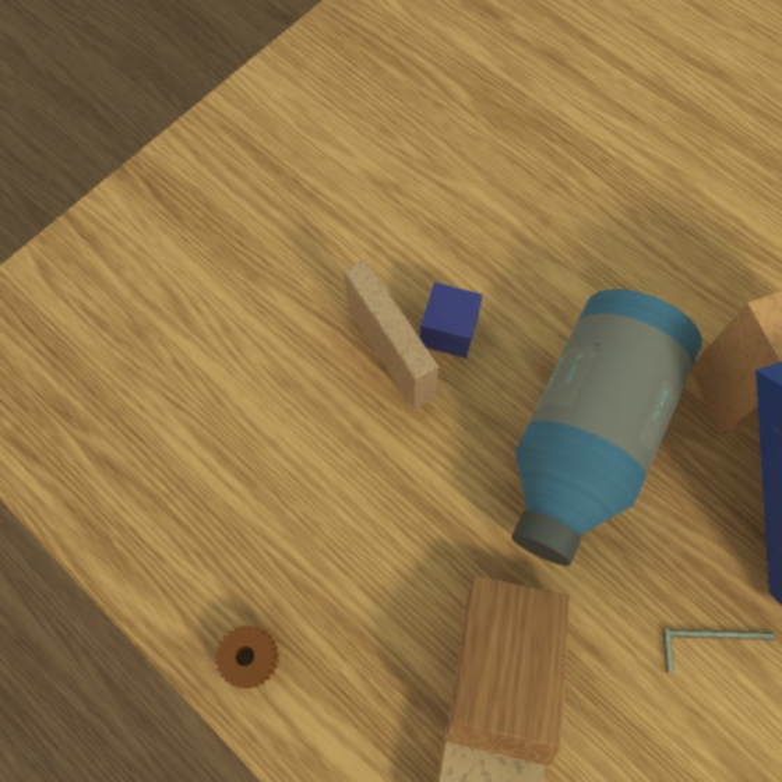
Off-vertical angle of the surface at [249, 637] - 89 deg
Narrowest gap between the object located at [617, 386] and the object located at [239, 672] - 123 mm
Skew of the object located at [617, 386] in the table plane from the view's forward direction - 29 deg
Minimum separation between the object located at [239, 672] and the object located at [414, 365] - 136 mm
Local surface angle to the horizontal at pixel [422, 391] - 90 deg
